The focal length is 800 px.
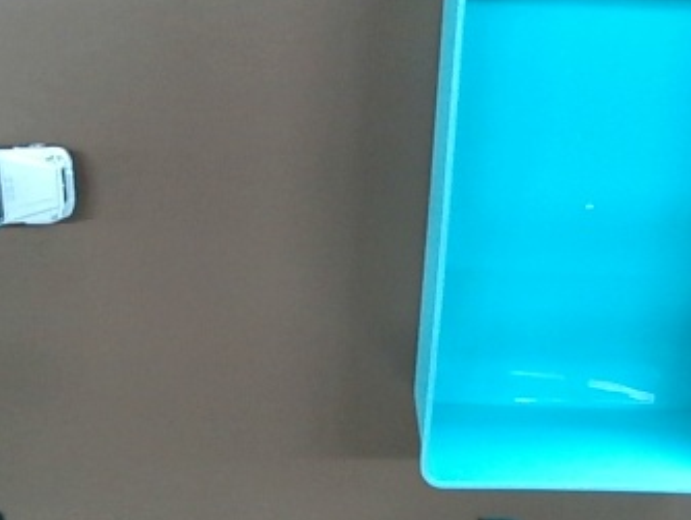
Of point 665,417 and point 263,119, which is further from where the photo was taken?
point 665,417

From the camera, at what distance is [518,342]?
592 millimetres

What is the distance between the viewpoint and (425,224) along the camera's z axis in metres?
0.56

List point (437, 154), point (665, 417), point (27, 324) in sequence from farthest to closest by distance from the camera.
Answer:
point (665, 417) > point (27, 324) > point (437, 154)

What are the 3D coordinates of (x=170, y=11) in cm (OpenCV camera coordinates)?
(-11.4, -16.2, 51.3)

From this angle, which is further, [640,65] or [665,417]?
[665,417]

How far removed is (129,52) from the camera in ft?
1.70

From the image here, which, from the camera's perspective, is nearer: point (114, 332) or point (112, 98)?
point (112, 98)

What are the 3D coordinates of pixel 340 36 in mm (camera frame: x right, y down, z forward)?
(-4, -147, 523)

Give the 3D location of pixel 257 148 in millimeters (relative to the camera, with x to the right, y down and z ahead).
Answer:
(-60, -76, 540)

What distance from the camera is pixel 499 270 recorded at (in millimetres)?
576

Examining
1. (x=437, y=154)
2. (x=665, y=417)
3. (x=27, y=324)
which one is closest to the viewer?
(x=437, y=154)

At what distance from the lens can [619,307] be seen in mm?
589

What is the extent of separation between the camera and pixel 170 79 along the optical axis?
52.4 cm

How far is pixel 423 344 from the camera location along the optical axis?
55.2 cm

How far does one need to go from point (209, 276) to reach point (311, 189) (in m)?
0.10

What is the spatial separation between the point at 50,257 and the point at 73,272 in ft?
0.06

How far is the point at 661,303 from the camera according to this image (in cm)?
58.9

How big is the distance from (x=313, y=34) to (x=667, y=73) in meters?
0.24

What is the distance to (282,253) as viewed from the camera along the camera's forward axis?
1.841 ft

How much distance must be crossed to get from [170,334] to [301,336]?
9.4cm

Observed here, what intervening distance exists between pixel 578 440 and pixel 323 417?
180 mm

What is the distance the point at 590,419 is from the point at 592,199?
160 millimetres
